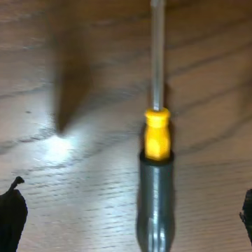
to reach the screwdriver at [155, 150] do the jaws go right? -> Yep.
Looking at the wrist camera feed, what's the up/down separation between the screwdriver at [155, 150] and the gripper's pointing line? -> Up by 1.7cm.
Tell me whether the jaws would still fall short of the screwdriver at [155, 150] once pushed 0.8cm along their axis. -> Yep.
